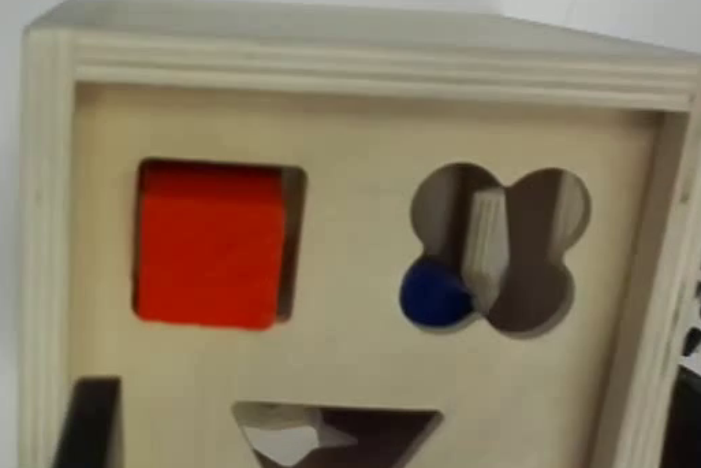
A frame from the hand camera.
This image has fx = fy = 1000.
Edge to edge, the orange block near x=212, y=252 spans 31 millimeters.
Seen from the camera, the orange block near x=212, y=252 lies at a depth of 203 millimeters.
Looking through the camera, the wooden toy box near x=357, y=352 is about 221 millimeters away.
